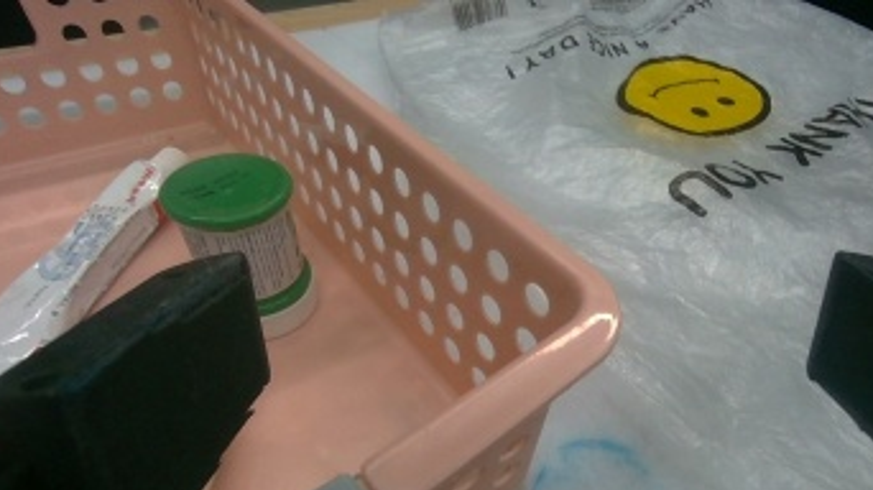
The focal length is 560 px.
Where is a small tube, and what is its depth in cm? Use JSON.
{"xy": [54, 292], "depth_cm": 19.0}
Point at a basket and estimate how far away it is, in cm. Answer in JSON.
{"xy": [463, 325], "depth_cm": 16.9}
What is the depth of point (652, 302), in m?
0.240
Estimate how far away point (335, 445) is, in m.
0.179
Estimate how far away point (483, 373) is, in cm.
17.1
